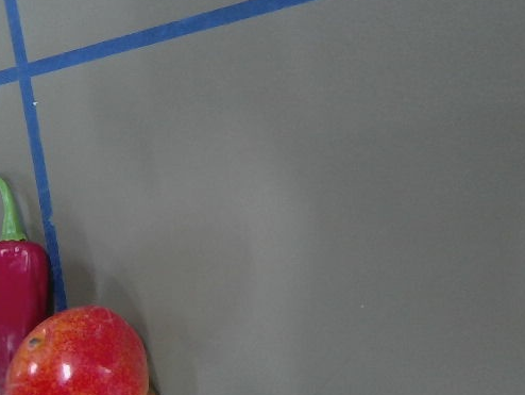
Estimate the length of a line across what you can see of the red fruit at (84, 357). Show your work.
True size ≈ 7.3 cm
Opposite edges: (14, 357), (146, 357)
Size in the image = 146 - 14 = 132 px
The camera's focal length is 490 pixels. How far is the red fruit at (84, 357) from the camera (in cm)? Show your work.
Depth = focal length * true size / size in the image = 490 * 7.3 / 132 = 27.1 cm
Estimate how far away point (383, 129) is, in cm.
26.5
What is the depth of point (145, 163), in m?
0.312
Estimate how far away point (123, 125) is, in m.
0.316
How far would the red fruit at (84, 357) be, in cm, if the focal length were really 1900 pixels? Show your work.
Depth = focal length * true size / size in the image = 1900 * 7.3 / 132 = 105.1 cm
